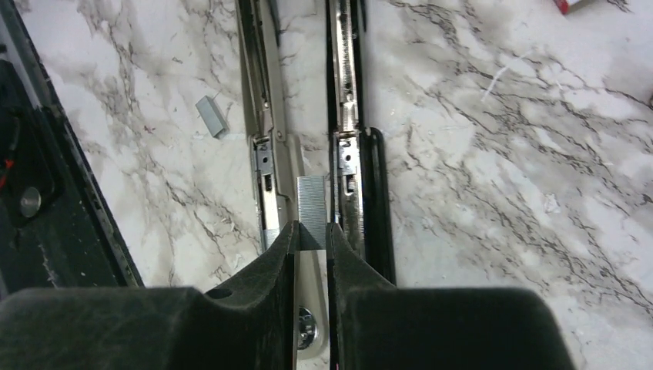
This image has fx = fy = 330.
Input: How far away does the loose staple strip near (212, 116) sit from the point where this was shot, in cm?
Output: 26.8 centimetres.
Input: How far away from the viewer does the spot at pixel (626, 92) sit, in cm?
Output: 18.1 centimetres.
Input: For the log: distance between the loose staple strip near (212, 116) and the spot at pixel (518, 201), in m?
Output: 0.227 metres.
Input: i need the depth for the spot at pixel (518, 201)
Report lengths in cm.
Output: 19.2 centimetres.
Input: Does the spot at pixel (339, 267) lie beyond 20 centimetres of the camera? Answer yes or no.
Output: No.
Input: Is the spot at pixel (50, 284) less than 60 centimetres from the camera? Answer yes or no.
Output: Yes.
